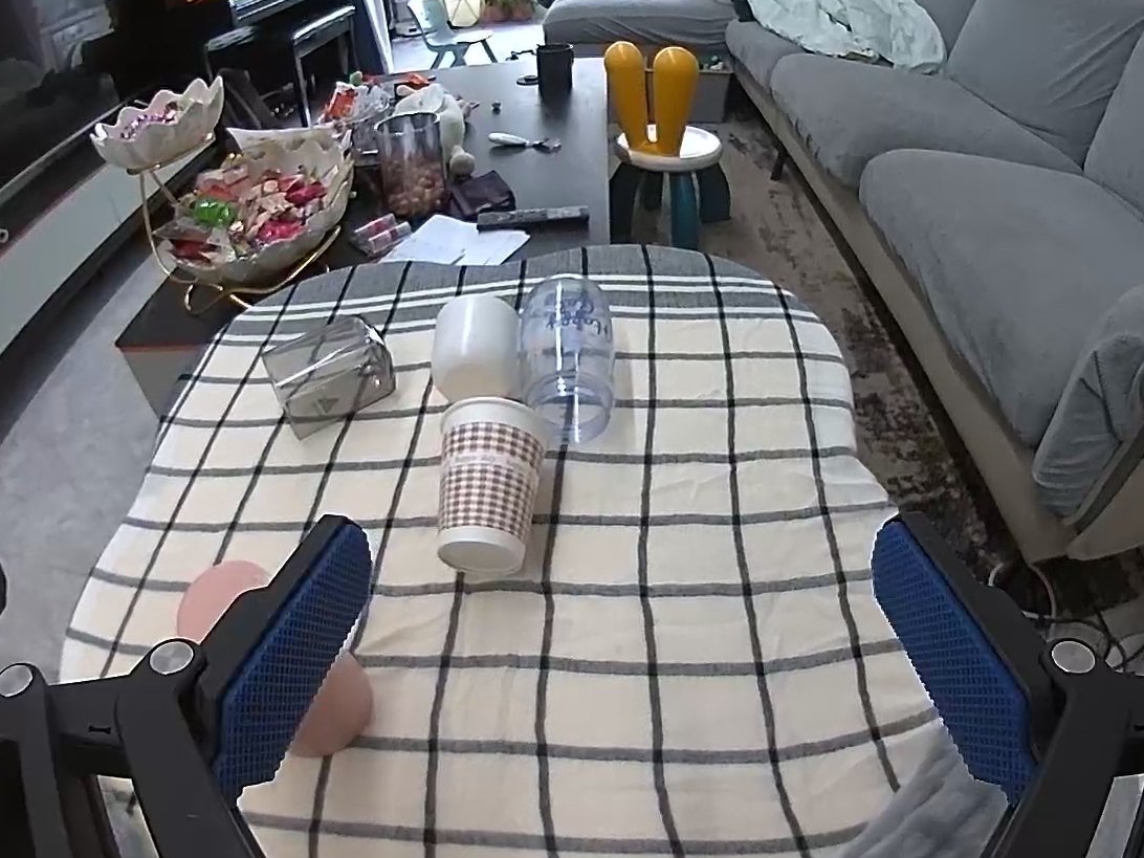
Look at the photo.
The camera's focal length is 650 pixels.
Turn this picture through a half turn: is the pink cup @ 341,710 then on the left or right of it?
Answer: right
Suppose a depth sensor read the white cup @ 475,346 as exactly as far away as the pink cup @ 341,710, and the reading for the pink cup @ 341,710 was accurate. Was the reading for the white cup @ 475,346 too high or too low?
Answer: too low
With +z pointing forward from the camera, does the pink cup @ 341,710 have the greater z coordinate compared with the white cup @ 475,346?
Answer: no
